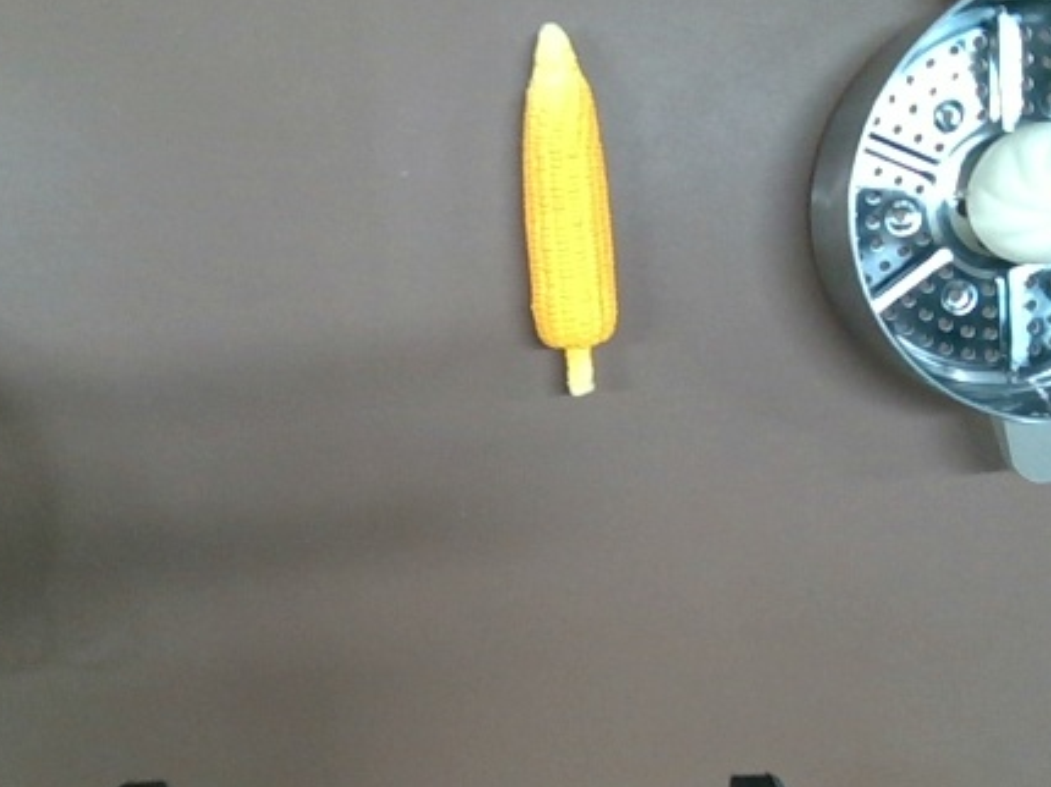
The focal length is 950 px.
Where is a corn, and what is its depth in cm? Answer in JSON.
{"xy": [563, 174], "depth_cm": 53.2}
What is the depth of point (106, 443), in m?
0.616
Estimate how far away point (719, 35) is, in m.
0.546
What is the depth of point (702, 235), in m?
0.573
